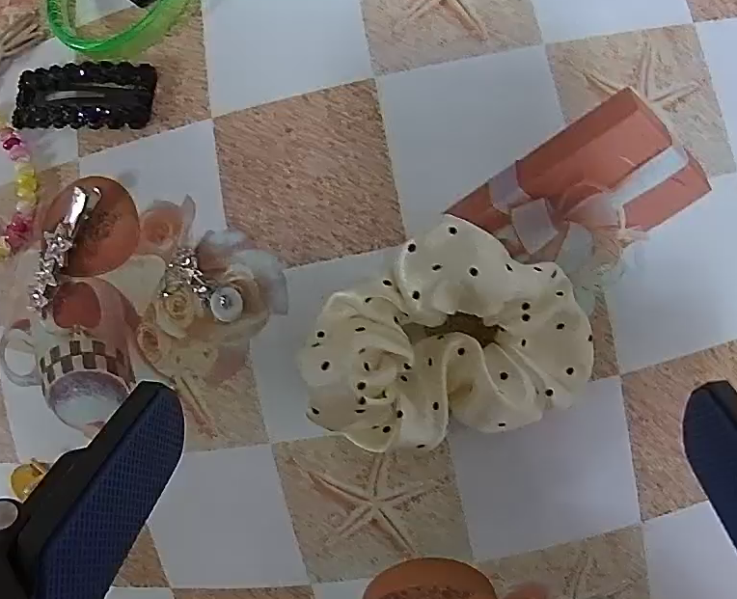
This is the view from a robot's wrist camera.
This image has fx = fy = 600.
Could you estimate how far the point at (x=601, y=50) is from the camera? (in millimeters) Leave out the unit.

201

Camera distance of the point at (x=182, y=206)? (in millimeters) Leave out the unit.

225

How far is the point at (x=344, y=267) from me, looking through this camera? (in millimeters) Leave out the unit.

218

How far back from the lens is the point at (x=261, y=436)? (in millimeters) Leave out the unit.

224

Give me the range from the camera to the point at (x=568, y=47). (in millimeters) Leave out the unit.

203

